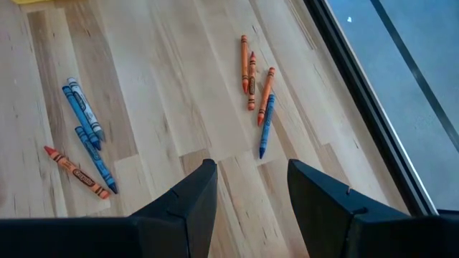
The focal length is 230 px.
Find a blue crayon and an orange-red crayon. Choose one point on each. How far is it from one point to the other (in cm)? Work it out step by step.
Blue crayon: pixel (104, 172), depth ≈ 26.6 cm
Orange-red crayon: pixel (56, 156), depth ≈ 26.2 cm
Difference in the image plane ≈ 5.6 cm
Depth difference = 26.6 - 26.2 = 0.4 cm
Straight-line distance = √(difference in the image plane² + depth difference²) = √(5.6² + 0.4²) = 5.6 cm
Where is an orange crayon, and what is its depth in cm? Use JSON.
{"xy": [251, 106], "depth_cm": 31.9}
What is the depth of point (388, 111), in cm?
146.3
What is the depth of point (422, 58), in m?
1.640
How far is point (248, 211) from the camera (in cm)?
28.8
